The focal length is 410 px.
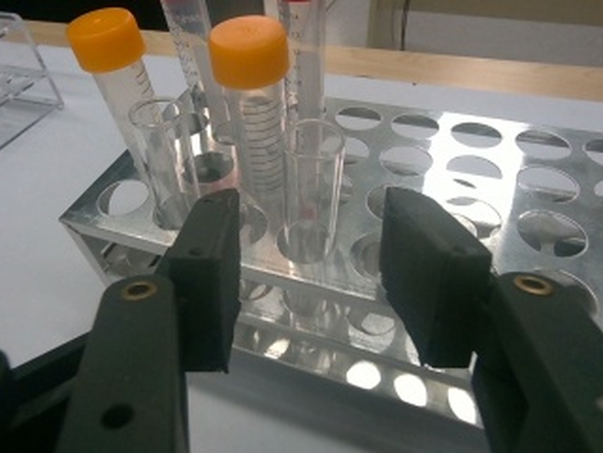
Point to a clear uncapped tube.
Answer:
(311, 189)

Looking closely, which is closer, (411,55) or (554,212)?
(554,212)

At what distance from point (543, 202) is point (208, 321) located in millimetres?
115

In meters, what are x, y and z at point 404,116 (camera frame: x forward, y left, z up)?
(0.174, -0.043, 0.046)

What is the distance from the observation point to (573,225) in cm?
12.8

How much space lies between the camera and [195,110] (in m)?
0.182

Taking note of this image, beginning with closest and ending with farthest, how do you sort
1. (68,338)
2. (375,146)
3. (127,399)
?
(127,399) → (375,146) → (68,338)

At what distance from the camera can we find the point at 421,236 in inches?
3.28

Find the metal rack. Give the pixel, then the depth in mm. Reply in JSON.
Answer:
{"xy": [543, 199], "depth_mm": 136}

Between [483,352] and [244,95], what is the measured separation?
8.3 cm

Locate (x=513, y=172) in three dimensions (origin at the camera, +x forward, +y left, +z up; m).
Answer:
(0.147, -0.074, 0.019)

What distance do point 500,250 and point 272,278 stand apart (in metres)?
0.067

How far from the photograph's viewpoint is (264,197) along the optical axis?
0.135 m

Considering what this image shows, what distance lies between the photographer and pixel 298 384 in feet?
0.566

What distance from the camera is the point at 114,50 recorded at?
11.8cm

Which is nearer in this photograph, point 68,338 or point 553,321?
point 553,321

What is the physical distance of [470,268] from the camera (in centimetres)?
7.5

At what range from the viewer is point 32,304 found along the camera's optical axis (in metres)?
0.202

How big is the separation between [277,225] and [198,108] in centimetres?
8.3
